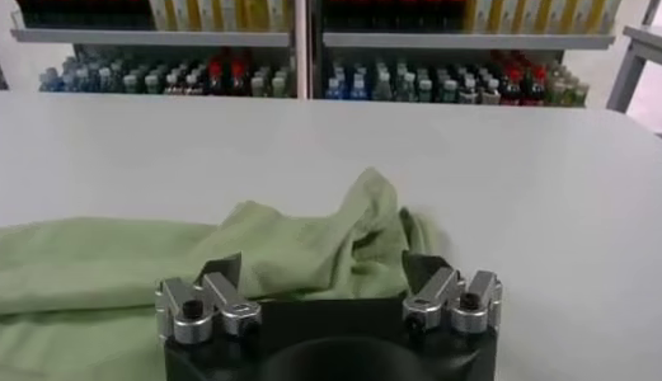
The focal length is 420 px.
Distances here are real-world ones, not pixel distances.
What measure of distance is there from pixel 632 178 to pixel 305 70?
98.7cm

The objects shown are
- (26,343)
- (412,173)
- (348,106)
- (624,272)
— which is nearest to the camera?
(26,343)

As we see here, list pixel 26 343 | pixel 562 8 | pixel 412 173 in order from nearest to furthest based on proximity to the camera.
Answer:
pixel 26 343, pixel 412 173, pixel 562 8

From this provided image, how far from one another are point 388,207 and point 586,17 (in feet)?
4.232

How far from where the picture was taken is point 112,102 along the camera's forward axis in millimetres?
568

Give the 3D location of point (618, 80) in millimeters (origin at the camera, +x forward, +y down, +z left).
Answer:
(1168, -306, -801)

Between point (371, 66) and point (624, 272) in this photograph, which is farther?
point (371, 66)

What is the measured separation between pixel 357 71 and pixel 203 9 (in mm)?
527

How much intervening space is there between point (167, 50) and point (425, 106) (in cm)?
132.1

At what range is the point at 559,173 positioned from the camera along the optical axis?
41.7 centimetres

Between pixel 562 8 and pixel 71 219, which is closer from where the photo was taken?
pixel 71 219

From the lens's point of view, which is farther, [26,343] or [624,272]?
[624,272]

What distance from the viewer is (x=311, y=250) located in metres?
0.290

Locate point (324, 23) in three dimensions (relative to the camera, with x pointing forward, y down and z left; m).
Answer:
(1.274, -0.501, 0.019)

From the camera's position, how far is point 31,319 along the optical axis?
0.256 m

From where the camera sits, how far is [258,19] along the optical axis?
1.310 m

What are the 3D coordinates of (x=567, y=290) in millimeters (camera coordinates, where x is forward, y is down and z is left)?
(283, 68, -161)

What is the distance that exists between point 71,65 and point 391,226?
1616 mm

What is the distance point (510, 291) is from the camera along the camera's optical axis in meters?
0.282

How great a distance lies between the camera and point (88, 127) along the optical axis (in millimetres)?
497

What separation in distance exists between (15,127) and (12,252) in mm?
270

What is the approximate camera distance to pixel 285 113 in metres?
0.536

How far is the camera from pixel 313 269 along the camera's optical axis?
0.922 ft
